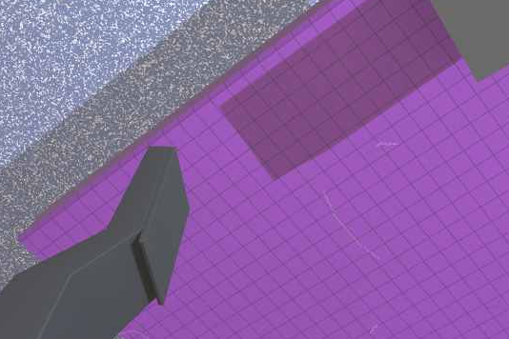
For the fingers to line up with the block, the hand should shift 3.1 centimeters to the right.
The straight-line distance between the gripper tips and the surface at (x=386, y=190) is 10.9 centimeters.
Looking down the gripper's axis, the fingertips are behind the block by 6.2 centimeters.
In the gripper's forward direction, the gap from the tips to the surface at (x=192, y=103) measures 9.8 centimeters.
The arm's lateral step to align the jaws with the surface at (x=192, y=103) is 7.2 centimeters to the left.
